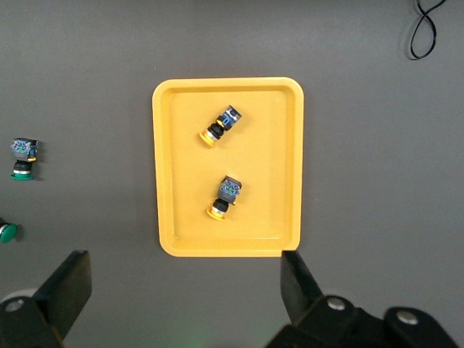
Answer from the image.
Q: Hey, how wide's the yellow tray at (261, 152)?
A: 26.5 cm.
